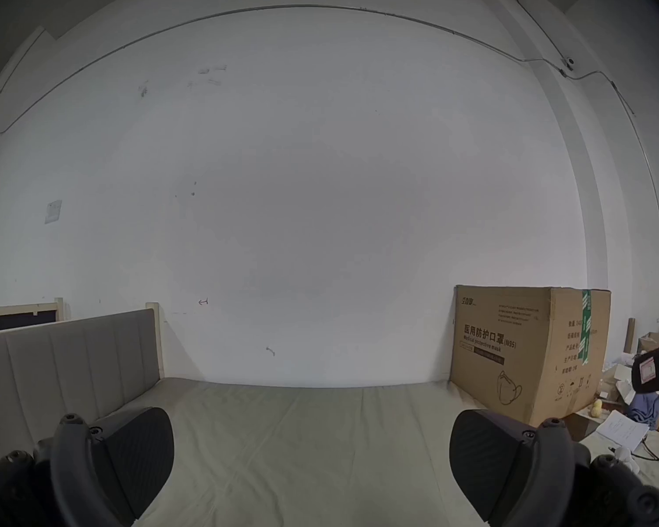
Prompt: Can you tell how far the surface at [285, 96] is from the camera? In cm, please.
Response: around 121.0 cm

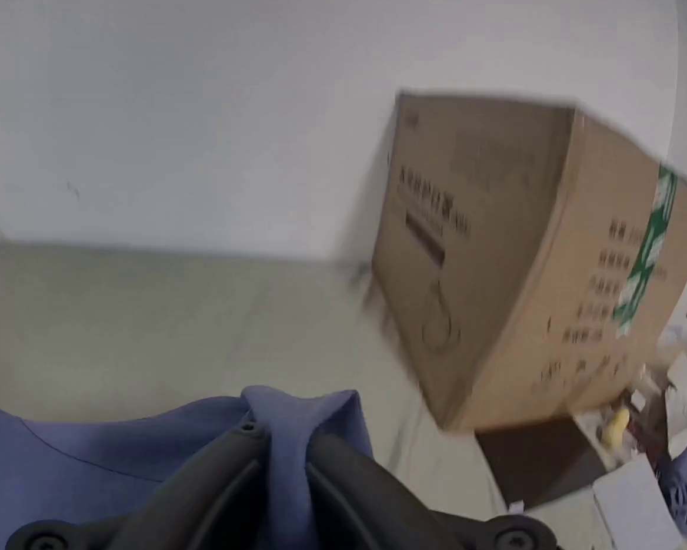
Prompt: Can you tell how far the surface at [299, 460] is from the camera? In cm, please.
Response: around 8.3 cm

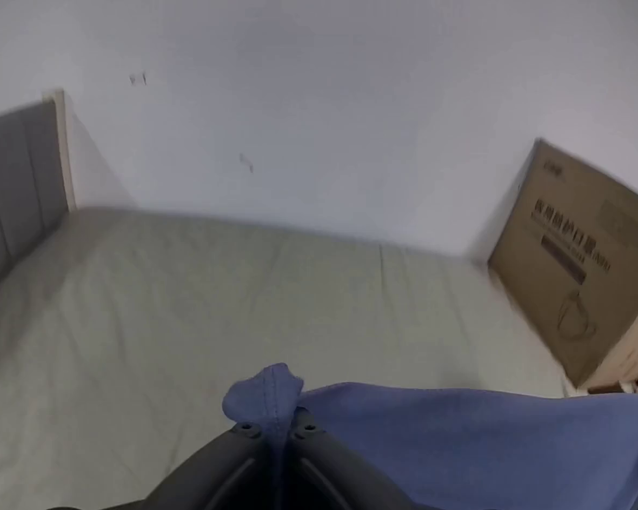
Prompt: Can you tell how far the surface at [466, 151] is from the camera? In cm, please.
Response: around 87.7 cm

